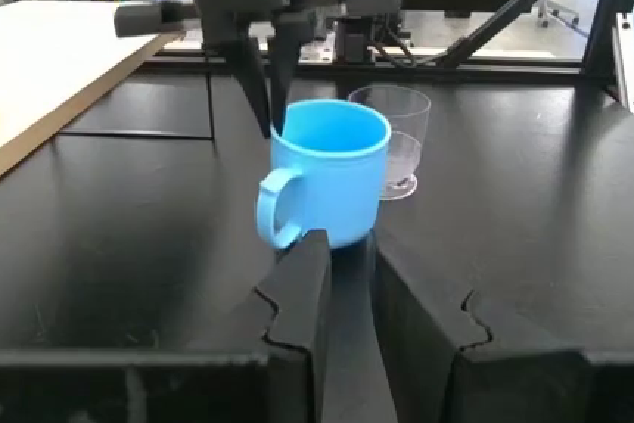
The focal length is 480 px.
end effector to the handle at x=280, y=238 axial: 19.4 cm
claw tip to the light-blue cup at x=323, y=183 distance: 19.9 cm
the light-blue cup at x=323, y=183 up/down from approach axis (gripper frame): down: 5.7 cm
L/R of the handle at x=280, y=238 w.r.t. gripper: left
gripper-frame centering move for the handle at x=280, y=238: left: 2.8 cm, then down: 9.8 cm
